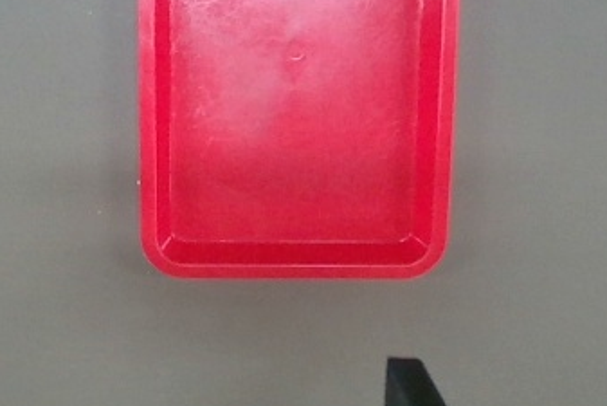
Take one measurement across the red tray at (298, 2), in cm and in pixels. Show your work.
Physical size ≈ 25.8 cm
Edges: (141, 79), (452, 79)
Size in the image = 452 - 141 = 311 px
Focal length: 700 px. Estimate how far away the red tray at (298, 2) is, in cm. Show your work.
Distance = focal length × physical size / size in the image = 700 × 25.8 / 311 = 58.1 cm
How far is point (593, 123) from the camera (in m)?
0.61
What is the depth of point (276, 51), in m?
0.60
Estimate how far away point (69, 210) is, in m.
0.62
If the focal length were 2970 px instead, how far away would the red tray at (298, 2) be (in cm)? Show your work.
Distance = focal length × physical size / size in the image = 2970 × 25.8 / 311 = 246.4 cm
